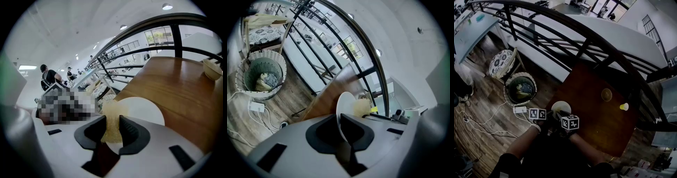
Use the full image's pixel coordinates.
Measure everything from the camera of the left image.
Query: I'd like the distance from the camera to the yellow sponge located at (112, 120).
Result: ~10.4 cm.
Query: From where the camera stands, is the spot at (116, 105) or the spot at (141, 65) closer?
Result: The spot at (116, 105).
Query: Estimate the distance between the camera and the spot at (114, 63).
Result: ~439.3 cm.
Query: Which has the larger depth value, the spot at (83, 78) or the spot at (111, 97)?
Result: The spot at (83, 78).
Query: Compute the depth of the spot at (110, 104) in camera coordinates.
Result: ~11.5 cm.
Query: what is distance of the spot at (161, 98) to the camera
Result: ~11.9 cm.
